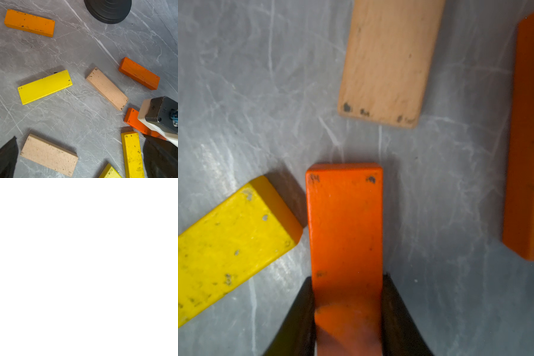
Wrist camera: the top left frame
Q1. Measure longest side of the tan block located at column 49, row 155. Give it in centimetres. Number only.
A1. 8.8

